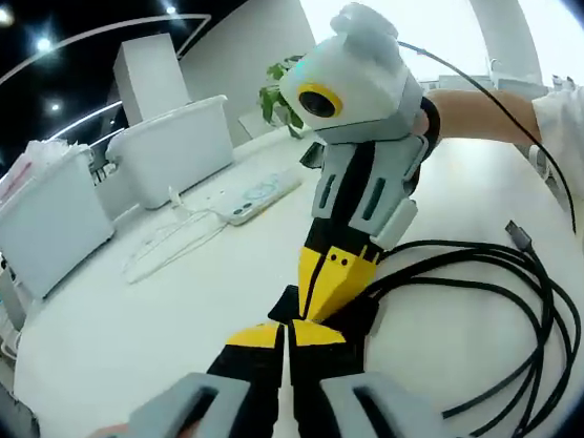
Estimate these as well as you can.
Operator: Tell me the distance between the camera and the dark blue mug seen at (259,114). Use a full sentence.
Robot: I don't see any dark blue mug in this image.
Operator: Where in the image do you see the green plant, and how far from the camera (in mm)?
Robot: (271,99), 729 mm
Operator: From where the camera is, is the white desktop seen at (153,315) the more distant one compared to the spot at pixel (434,304)? Write 1 for yes and 0 for no.
Robot: 1
